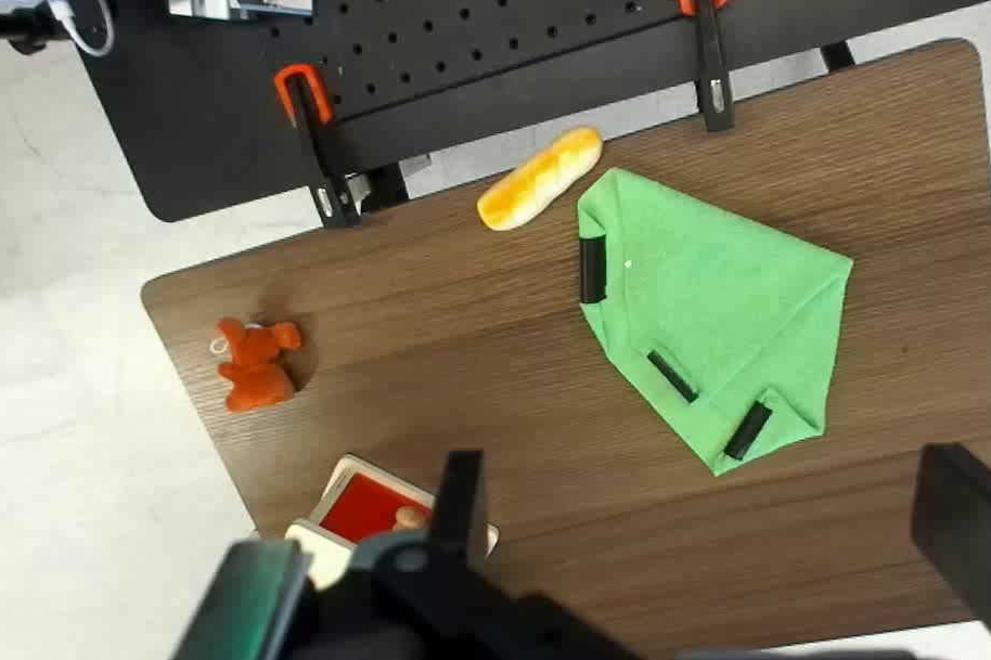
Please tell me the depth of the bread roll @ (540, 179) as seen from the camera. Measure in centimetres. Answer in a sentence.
The depth of the bread roll @ (540, 179) is 55.7 centimetres.
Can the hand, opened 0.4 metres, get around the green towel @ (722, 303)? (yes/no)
yes
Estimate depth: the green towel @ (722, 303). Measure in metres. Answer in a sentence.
Along the camera's viewing axis, the green towel @ (722, 303) is 0.571 metres out.
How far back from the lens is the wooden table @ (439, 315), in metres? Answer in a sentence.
The z-distance from the camera to the wooden table @ (439, 315) is 0.620 metres.
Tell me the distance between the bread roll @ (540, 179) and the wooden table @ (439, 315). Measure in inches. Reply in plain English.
Straight-line distance, the bread roll @ (540, 179) to the wooden table @ (439, 315): 5.4 inches.
